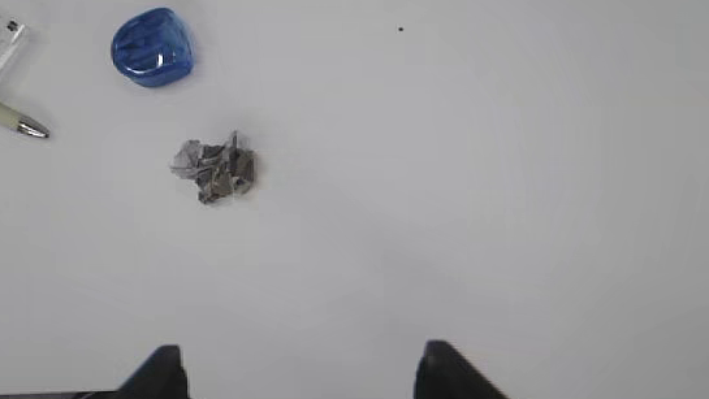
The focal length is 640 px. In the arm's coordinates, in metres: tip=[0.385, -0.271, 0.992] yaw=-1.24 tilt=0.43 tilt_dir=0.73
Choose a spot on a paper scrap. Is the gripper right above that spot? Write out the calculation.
Paper scrap: at (215, 169)
Spot straight below the gripper: (362, 263)
Offset right in the picture ≈ -0.074 m
Offset up in the picture ≈ 0.049 m
Picture right, in the arm's axes = (cos(yaw), sin(yaw)) = (cos(-1.24), sin(-1.24)) = (0.325, -0.946)
Picture up, in the arm's axes = (-sin(yaw), cos(yaw)) = (0.946, 0.325)
Move = offset right × picture right + offset up × picture up = -0.074 × (0.325, -0.946) + 0.049 × (0.946, 0.325) = (0.022, 0.086) m
Goal = tip + move = (0.385, -0.271) + (0.022, 0.086) = (0.407, -0.185) m
Distance to move = √(0.022² + 0.086²) = 0.089 m
Lined up (within 0.02 m)? 0.089 ≥ 0.02, so no
